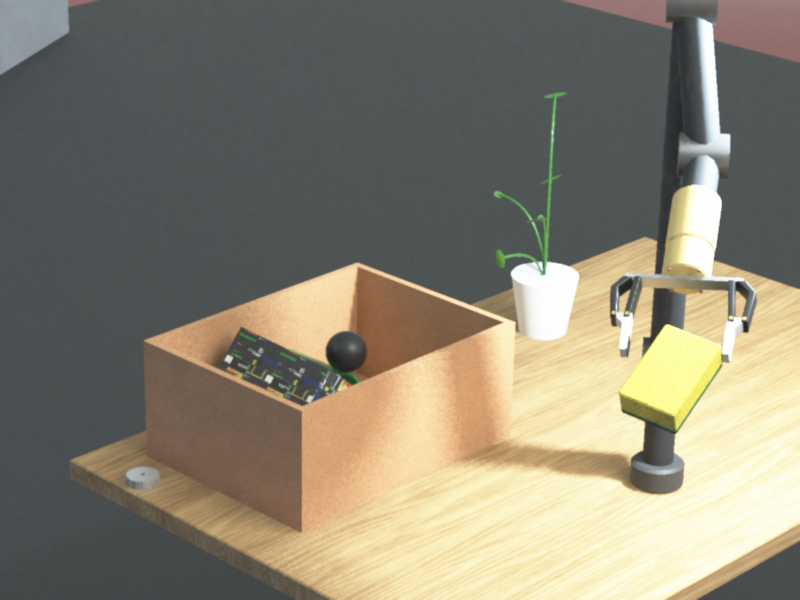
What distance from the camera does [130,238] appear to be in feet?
20.410

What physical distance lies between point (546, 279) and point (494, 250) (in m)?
2.770

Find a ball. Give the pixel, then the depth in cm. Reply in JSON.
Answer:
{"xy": [346, 351], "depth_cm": 303.9}

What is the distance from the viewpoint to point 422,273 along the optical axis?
19.768 feet

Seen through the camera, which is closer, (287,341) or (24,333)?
(287,341)

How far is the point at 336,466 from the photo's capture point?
2879 mm

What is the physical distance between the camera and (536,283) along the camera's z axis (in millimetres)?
3406

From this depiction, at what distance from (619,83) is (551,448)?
4649mm

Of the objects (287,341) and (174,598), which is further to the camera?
(174,598)

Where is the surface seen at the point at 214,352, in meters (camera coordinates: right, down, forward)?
(-0.251, 0.071, 3.081)

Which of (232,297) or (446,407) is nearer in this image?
(446,407)

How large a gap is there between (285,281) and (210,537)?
122.65 inches

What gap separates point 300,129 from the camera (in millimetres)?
7114

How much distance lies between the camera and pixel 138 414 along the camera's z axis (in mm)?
5200

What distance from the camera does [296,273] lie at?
6009 millimetres

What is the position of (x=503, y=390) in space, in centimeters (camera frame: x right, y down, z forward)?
(14.1, 12.3, 309.4)

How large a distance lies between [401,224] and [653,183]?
83.5 centimetres

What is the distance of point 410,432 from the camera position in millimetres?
2970
